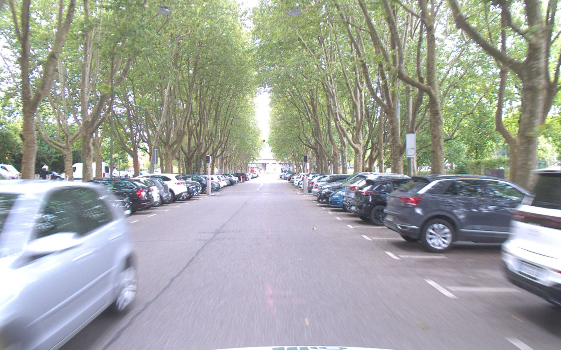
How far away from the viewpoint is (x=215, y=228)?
13092 millimetres

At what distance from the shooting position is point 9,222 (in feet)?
16.0

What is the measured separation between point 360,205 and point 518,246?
936cm

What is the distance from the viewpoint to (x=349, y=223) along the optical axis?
14445 mm

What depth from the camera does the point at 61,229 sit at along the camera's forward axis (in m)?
3.72

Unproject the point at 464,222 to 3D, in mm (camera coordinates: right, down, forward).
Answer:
(3587, 966, 9418)

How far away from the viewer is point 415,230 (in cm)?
943

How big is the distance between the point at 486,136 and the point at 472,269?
173ft

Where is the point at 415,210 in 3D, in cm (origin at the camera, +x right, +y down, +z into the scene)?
(261, 74, 945)

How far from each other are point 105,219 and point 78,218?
25 centimetres

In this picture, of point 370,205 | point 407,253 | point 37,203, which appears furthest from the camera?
point 370,205

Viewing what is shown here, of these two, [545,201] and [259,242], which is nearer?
[545,201]

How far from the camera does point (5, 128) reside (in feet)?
211

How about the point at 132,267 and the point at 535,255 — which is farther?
the point at 132,267

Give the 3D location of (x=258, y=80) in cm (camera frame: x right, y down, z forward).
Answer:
(-396, -1327, 7111)

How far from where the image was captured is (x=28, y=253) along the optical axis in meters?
3.39

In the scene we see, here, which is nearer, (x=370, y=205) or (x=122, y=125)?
(x=370, y=205)

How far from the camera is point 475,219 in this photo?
371 inches

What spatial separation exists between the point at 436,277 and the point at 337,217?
9548 mm

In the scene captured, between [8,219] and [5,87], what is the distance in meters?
43.2

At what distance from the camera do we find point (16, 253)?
131 inches

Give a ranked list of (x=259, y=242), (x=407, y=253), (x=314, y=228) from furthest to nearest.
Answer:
(x=314, y=228)
(x=259, y=242)
(x=407, y=253)

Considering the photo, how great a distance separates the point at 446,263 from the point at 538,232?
3.47m
